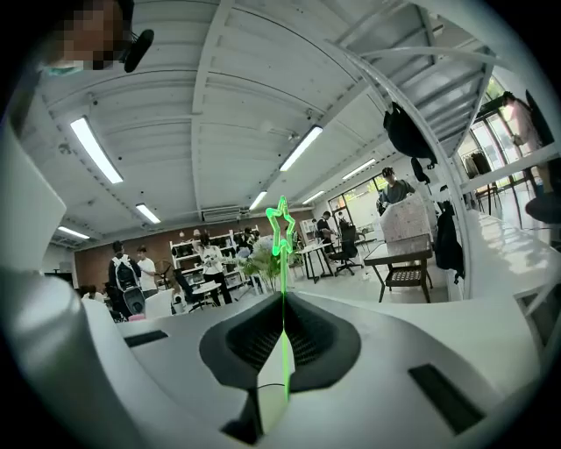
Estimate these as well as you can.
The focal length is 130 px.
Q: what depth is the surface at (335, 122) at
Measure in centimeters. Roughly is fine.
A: Somewhere near 236 centimeters.
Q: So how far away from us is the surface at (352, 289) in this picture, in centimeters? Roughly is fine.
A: About 206 centimeters from the camera.
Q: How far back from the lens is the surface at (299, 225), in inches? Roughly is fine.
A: Approximately 214 inches.
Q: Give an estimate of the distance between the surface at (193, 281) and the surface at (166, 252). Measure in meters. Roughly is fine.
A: It's about 1.47 meters.
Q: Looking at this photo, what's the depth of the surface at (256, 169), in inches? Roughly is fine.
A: Estimated at 136 inches.
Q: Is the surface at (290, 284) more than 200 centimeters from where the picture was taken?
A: Yes.
